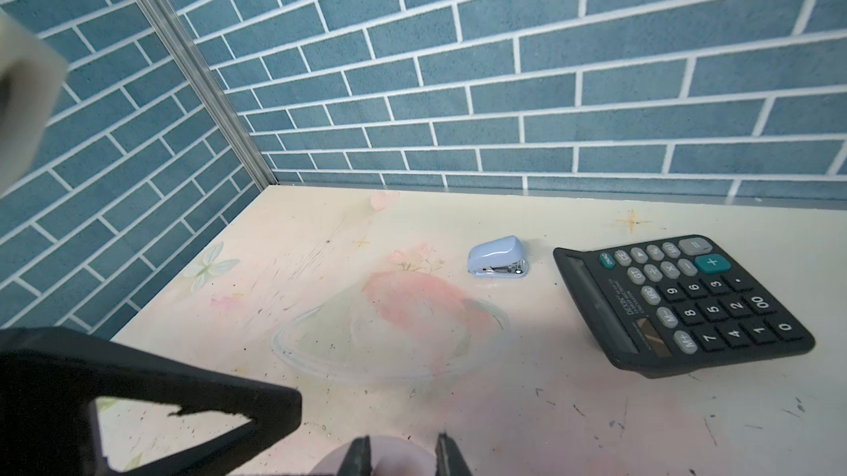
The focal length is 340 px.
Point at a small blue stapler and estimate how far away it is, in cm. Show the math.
Location: (496, 259)
Edge pixels: (469, 256), (524, 256)
Apparent size = 524 - 469 = 55 px
Real size ≈ 5.7 cm
Distance = focal length × real size / apparent size = 340 × 5.7 / 55 = 35.2 cm
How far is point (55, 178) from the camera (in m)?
0.493
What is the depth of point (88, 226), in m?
0.530
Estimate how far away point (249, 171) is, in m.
0.741
